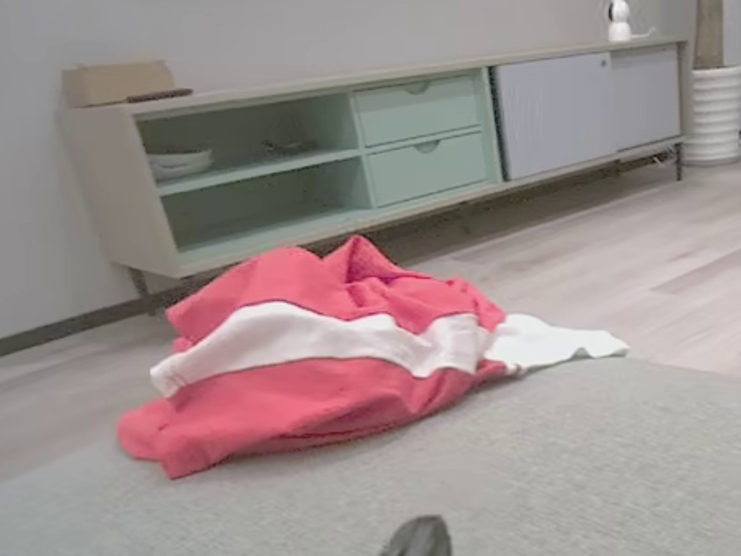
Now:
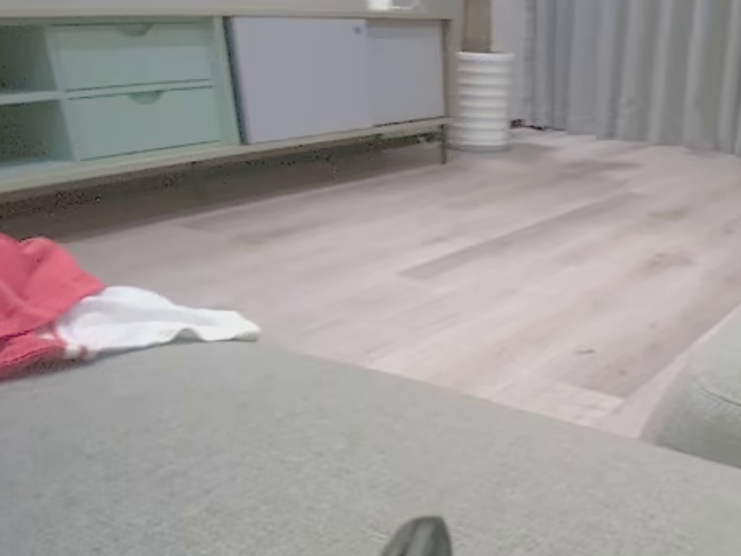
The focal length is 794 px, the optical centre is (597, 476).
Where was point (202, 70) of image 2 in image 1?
[472, 117]
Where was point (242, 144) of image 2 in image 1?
[504, 180]
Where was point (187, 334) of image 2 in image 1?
[580, 352]
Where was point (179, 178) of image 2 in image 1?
[446, 215]
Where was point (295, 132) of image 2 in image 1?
[549, 165]
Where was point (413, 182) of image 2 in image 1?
[652, 202]
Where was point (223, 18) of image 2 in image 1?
[488, 68]
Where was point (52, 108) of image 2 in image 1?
[354, 164]
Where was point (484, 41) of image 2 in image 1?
[716, 57]
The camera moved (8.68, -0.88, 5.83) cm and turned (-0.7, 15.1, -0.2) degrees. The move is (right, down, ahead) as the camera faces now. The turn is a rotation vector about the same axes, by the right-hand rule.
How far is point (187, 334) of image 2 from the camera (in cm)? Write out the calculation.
In image 1: (580, 352)
Lens distortion: small
Corrected for the turn = (580, 352) rotated by (0.7, -15.1, 0.2) degrees = (365, 336)
Shift in x = 365 - 187 = 178 px
Pixels from centre = 365 - 597 = -232 px
Depth = (focal length * move right - pixels from centre * move ahead) / shift = (794 * 8.68 - (-232) * 5.83) / 178 = (6891.92 - (-1352.56)) / 178 = 8244.48 / 178 = 46.3 cm
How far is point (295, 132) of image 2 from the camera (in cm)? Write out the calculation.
In image 1: (549, 165)
Lens distortion: small
Corrected for the turn = (549, 165) rotated by (0.7, -15.1, 0.2) degrees = (331, 136)
Shift in x = 331 - 295 = 36 px
Pixels from centre = 331 - 597 = -266 px
Depth = (focal length * move right - pixels from centre * move ahead) / shift = (794 * 8.68 - (-266) * 5.83) / 36 = (6891.92 - (-1550.78)) / 36 = 8442.7 / 36 = 234.5 cm
